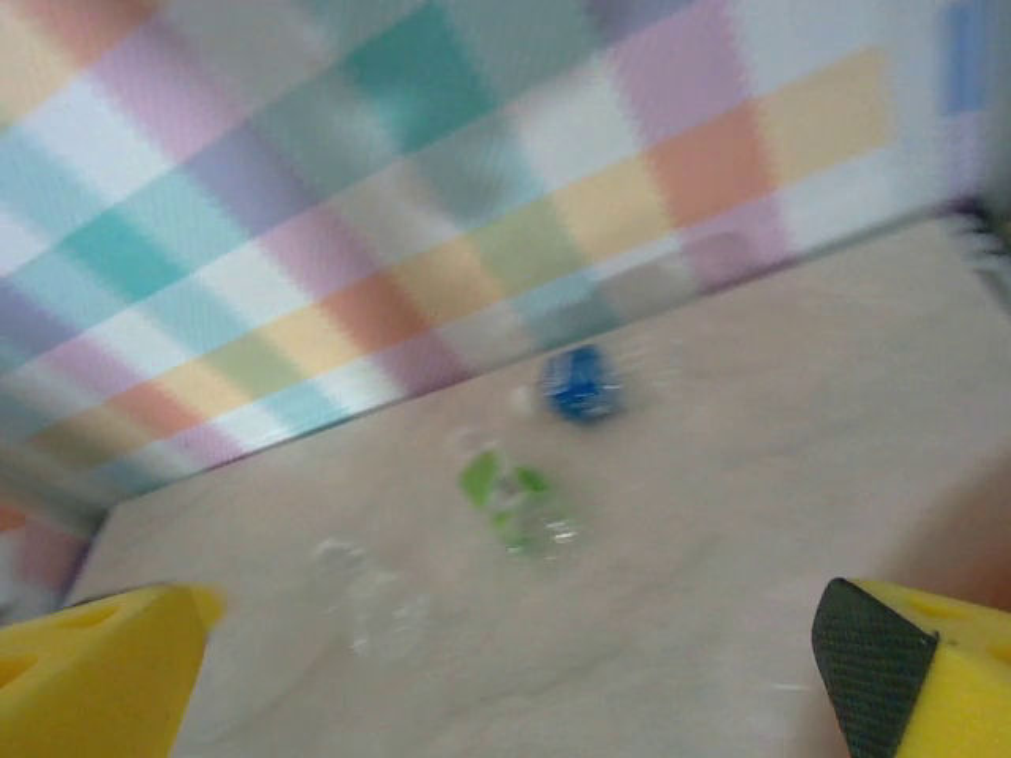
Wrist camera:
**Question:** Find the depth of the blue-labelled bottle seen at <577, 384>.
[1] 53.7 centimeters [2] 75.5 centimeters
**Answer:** [1] 53.7 centimeters

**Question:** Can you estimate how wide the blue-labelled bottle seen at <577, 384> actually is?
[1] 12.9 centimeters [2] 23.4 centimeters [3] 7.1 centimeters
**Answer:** [3] 7.1 centimeters

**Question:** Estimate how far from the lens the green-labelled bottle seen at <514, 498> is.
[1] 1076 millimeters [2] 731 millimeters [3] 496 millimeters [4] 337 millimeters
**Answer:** [3] 496 millimeters

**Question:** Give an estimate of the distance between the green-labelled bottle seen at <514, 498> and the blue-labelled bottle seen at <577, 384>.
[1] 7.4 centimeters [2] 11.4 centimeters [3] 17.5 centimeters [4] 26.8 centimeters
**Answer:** [2] 11.4 centimeters

